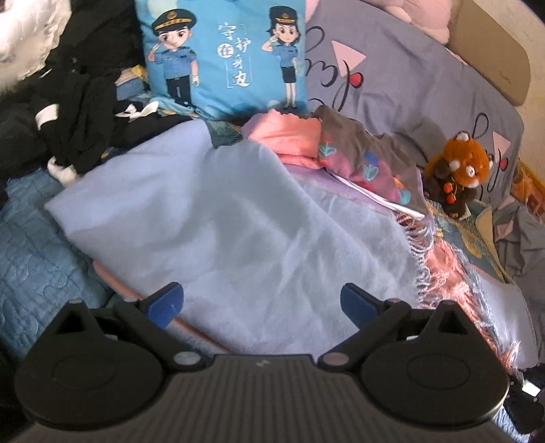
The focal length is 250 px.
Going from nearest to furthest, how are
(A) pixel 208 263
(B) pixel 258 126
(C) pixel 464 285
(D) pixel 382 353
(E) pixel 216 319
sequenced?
(D) pixel 382 353
(E) pixel 216 319
(A) pixel 208 263
(C) pixel 464 285
(B) pixel 258 126

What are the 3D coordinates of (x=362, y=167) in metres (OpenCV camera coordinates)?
(0.157, -0.091, 0.372)

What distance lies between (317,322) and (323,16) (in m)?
0.762

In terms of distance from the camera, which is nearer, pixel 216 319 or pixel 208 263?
pixel 216 319

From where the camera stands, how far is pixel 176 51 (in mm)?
421

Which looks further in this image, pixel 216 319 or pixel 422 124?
pixel 422 124

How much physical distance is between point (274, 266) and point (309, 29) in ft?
2.240

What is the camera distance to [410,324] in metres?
0.080

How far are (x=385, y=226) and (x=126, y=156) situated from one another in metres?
0.369

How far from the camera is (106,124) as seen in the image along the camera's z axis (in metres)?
0.297

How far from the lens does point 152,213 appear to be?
265 millimetres

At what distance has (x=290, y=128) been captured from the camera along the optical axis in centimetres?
43.0

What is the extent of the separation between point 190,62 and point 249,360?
54.5 cm

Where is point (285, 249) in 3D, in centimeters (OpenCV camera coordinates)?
(2.4, 2.5, 25.6)

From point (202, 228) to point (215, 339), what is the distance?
12.2 cm

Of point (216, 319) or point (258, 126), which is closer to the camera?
point (216, 319)

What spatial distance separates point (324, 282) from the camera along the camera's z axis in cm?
23.8

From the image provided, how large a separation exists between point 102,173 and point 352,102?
633 millimetres

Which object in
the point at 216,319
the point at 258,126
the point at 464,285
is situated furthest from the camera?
the point at 258,126

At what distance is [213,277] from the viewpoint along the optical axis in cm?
22.0

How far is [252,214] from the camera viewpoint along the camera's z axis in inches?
11.15

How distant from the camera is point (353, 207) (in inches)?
13.73

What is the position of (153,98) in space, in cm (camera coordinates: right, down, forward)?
(-23.8, -27.8, 47.8)
